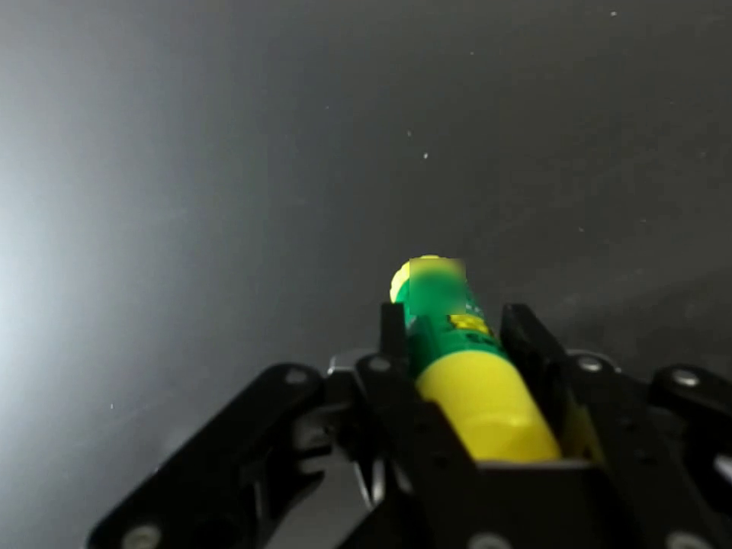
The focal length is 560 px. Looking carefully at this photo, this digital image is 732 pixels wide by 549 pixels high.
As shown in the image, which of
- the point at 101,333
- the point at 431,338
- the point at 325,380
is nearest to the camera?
the point at 325,380

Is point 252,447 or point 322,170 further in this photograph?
point 322,170

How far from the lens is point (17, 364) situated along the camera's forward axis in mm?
322

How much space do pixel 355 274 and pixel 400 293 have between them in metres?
0.11

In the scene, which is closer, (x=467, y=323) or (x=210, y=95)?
(x=467, y=323)

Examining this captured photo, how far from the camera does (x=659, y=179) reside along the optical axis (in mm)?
265

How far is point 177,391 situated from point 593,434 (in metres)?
0.27

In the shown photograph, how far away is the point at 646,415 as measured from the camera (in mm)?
102

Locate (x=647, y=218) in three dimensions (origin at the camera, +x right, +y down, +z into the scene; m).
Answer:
(0.136, -0.027, 0.273)

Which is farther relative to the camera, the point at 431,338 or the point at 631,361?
the point at 631,361

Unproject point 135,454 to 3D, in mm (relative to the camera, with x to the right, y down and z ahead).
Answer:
(-144, 112, 347)

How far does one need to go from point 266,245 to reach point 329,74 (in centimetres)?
9.0

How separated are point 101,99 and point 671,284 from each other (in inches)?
11.50

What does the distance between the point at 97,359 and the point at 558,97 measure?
280 mm

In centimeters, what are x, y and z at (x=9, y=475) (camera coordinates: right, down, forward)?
(-23.2, 13.1, 35.9)

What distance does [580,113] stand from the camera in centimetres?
25.4

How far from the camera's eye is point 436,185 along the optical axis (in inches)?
10.60

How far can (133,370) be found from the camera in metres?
0.32

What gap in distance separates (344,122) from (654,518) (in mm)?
216

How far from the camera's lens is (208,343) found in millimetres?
311

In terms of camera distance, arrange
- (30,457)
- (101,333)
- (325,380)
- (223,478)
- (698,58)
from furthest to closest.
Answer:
(30,457), (101,333), (698,58), (325,380), (223,478)

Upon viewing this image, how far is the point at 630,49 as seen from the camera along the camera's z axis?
242 mm

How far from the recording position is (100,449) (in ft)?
1.14
